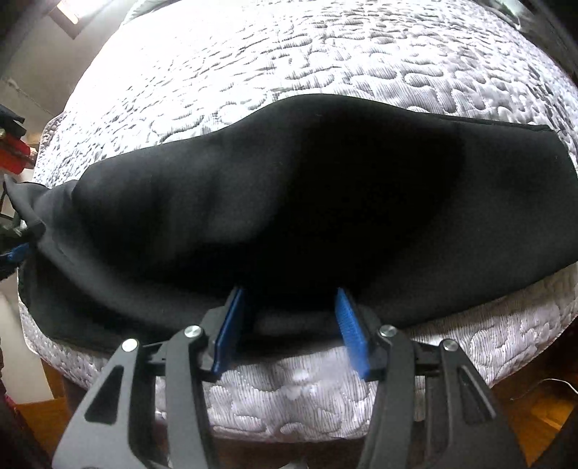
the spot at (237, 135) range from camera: 111 millimeters.
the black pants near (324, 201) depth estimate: 103 millimeters.
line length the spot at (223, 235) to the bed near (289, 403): 103 millimeters.
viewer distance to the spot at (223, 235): 109 millimeters.
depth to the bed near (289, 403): 102 millimeters.
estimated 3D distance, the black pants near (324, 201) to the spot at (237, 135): 61 millimeters.
